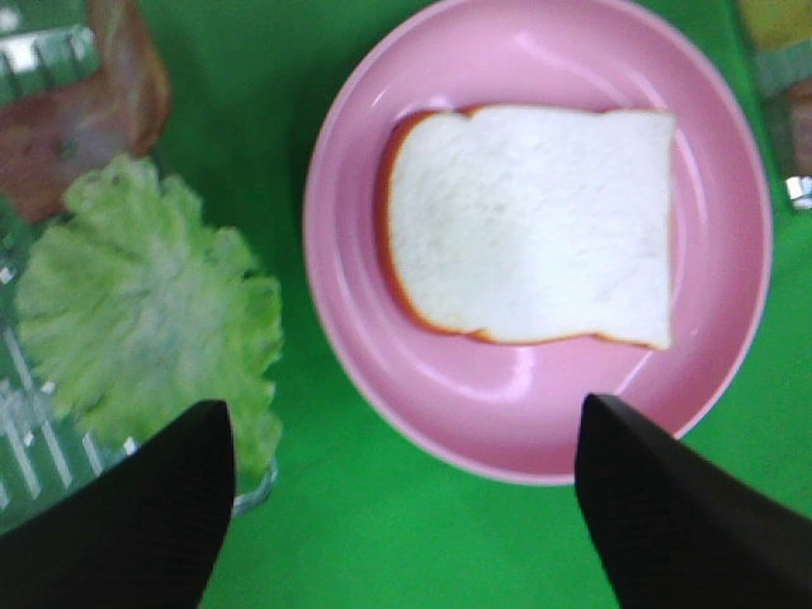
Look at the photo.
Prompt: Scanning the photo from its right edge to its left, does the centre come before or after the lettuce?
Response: before

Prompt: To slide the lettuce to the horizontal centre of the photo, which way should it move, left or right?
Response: right

